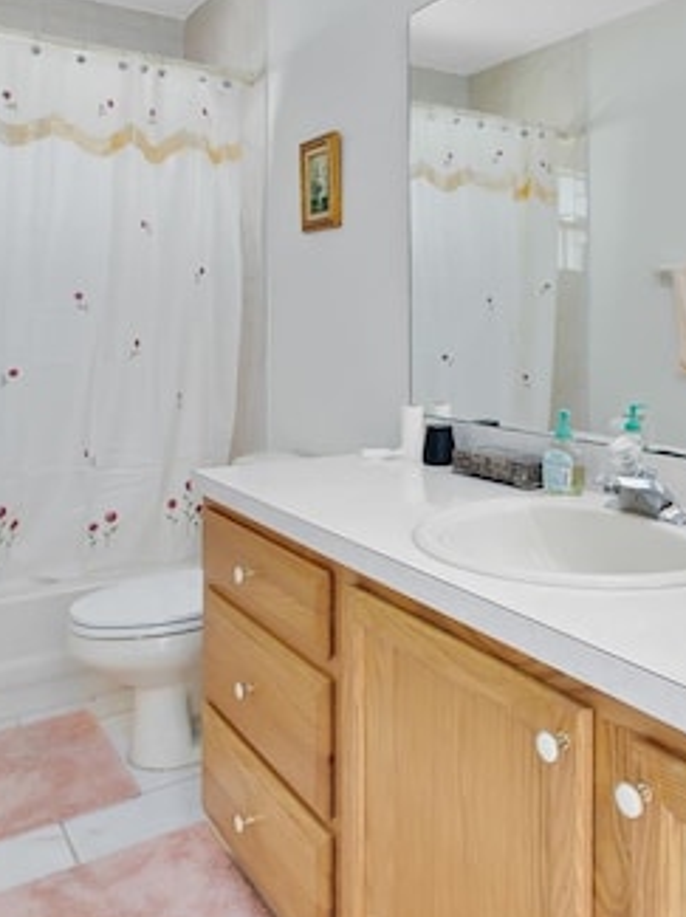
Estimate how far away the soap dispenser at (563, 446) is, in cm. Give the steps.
Edges: (563, 408), (563, 493)
Physical size ≈ 15.6 cm
Size in pixels = 493 - 408 = 85 px
Focal length ≈ 850 px
Distance = focal length × physical size / size in pixels = 850 × 15.6 / 85 = 156.0 cm
